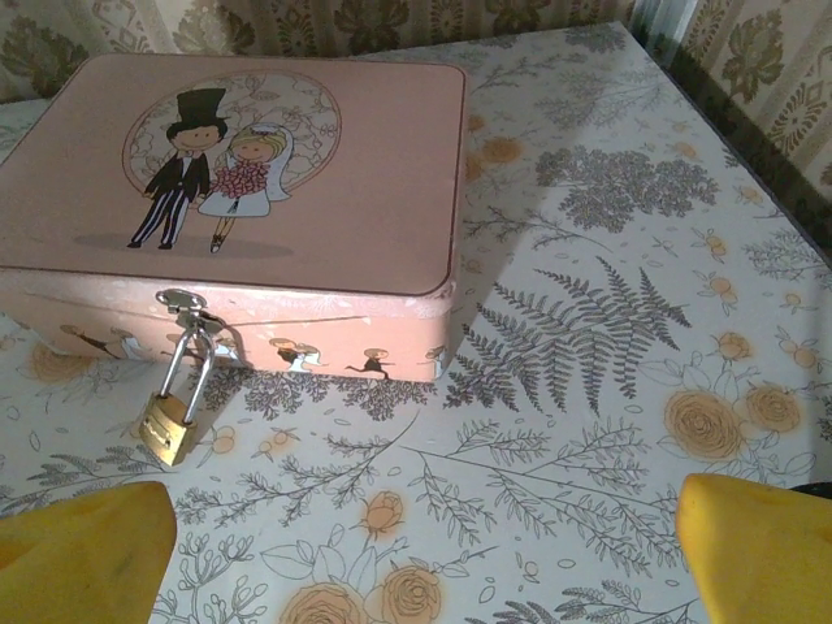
Using the pink tin near column 235, row 196 as the origin, is the padlock near column 174, row 423 up or down along the image's vertical axis? Answer in JSON.
Answer: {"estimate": "down"}
In the picture, do the jaws of the gripper sit to the left or to the right of the pink tin near column 235, row 196? Answer in JSON.
Answer: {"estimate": "right"}
From the padlock near column 174, row 423, is the gripper toward the left or right edge of the image? Answer in JSON.
Answer: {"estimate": "right"}
